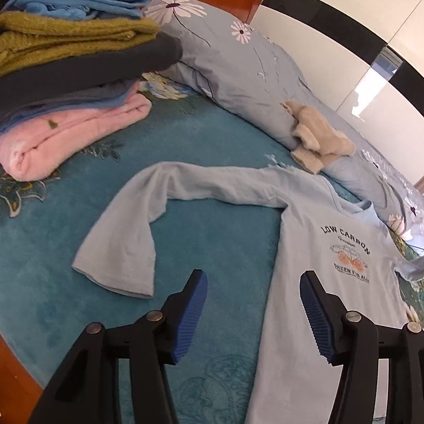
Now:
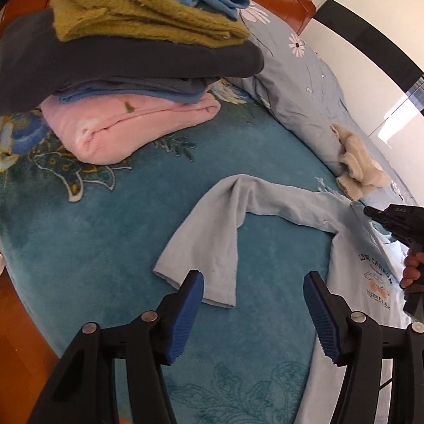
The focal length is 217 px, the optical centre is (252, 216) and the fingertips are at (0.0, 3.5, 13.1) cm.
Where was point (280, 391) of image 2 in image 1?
[220, 389]
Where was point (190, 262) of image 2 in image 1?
[106, 255]
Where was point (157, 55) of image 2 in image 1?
[61, 72]
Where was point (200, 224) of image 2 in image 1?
[117, 217]
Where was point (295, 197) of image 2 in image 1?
[227, 175]
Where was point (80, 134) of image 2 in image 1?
[12, 157]
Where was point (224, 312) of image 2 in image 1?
[142, 303]
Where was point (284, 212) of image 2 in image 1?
[217, 193]
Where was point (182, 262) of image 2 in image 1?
[98, 255]
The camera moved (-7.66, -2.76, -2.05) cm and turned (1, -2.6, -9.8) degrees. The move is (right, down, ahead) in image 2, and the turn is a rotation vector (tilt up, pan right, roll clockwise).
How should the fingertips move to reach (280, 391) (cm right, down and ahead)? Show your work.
In image 1: (220, 389)
Lens distortion: too large to triangulate
Estimated depth ≈ 16.5 cm
Right of the camera ≈ 2.9 cm
Down from the camera ≈ 17.8 cm
Offset = (right, down, depth) - fingertips = (2.9, 17.8, 16.5) - (0.0, 3.5, 13.1) = (2.9, 14.3, 3.4) cm
Is that point where the fingertips would close? no
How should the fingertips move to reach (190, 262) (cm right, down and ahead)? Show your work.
In image 1: (106, 255)
Lens distortion: too large to triangulate
Estimated depth ≈ 18.9 cm
Right of the camera ≈ -5.6 cm
Down from the camera ≈ 4.3 cm
Offset = (right, down, depth) - fingertips = (-5.6, 4.3, 18.9) - (0.0, 3.5, 13.1) = (-5.6, 0.8, 5.8) cm
Is that point where the fingertips would close? no
